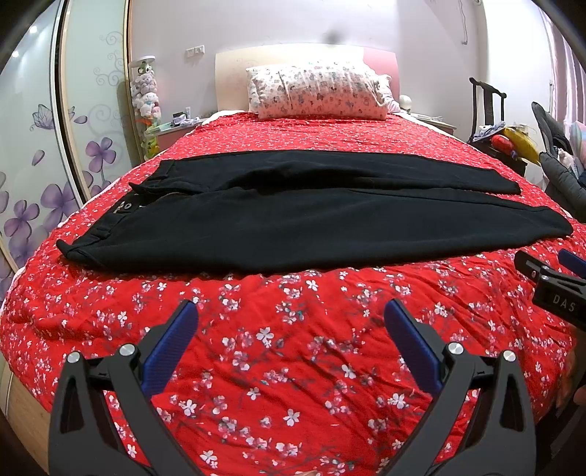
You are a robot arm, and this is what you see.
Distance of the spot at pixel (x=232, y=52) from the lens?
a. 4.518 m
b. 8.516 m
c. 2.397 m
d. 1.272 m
d
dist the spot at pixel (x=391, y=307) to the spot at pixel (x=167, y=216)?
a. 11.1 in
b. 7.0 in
a
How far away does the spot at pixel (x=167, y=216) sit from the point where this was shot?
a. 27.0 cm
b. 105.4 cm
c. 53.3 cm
a
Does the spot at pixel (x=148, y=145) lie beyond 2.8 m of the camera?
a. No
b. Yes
a
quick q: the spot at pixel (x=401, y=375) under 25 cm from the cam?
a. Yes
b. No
a
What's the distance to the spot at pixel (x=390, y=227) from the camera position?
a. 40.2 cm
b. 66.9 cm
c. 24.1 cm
c
